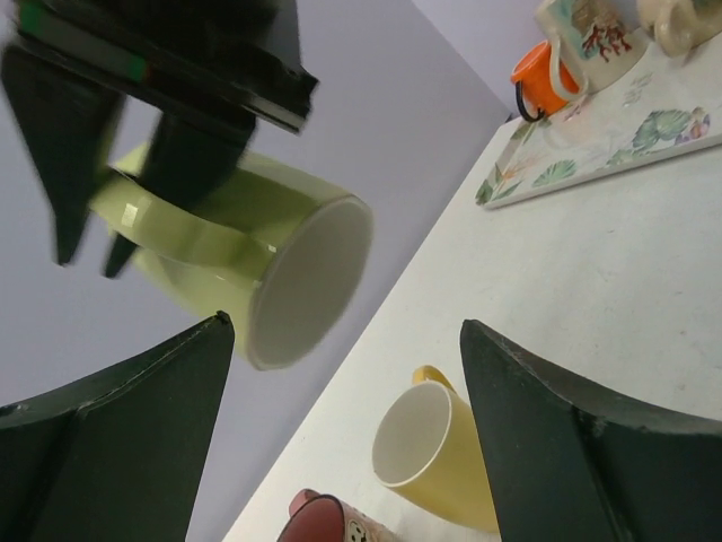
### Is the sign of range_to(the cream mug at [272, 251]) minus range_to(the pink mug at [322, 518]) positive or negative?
Negative

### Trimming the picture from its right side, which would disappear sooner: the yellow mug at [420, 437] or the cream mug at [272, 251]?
The yellow mug

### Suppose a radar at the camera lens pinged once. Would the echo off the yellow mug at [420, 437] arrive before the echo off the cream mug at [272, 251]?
No

